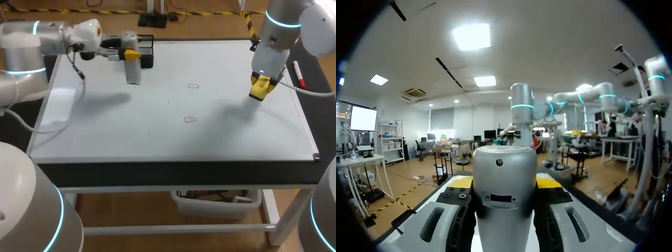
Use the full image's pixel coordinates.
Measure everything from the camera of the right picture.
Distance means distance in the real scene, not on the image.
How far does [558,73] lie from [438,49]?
308.0 cm

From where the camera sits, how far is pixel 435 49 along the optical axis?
4.511 feet

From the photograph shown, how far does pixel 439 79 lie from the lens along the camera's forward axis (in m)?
2.520

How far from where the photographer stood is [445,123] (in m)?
4.626

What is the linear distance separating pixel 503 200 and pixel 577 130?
507.3 cm

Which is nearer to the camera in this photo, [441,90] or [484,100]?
[441,90]

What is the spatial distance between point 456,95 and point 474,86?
35.05 inches

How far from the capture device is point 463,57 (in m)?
1.874

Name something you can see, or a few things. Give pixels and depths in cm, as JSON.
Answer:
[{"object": "probe", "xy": [504, 189], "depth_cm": 6.7}]

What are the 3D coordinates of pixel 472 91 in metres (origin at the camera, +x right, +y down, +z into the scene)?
(-1.290, -1.440, 3.871)

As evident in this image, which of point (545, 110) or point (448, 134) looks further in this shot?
point (448, 134)

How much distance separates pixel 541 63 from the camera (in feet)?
7.534

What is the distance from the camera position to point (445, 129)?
4.600 metres

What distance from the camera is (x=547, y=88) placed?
3803mm

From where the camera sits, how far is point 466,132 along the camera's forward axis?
15.284 ft

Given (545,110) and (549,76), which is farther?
(549,76)

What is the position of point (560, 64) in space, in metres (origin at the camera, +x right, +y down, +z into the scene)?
(1.365, -1.650, 2.197)

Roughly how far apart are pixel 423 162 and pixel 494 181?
4.726 meters
